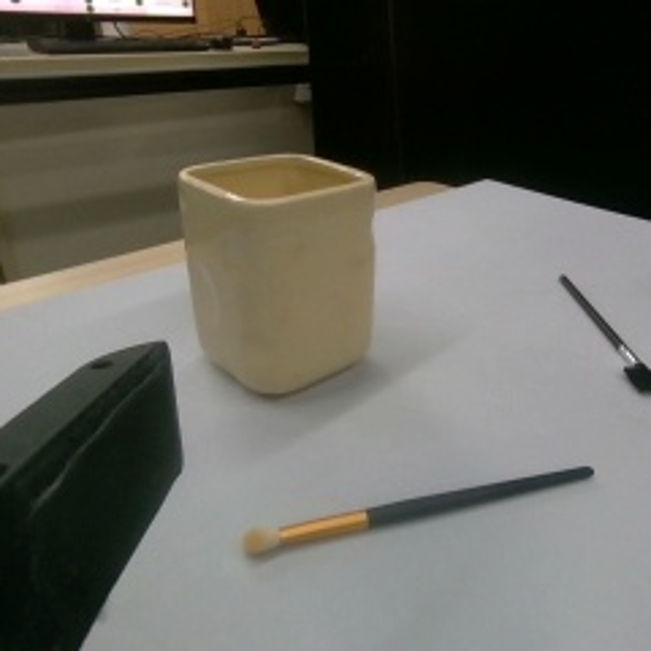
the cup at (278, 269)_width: 9.8 centimetres
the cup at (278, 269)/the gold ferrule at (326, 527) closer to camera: the gold ferrule
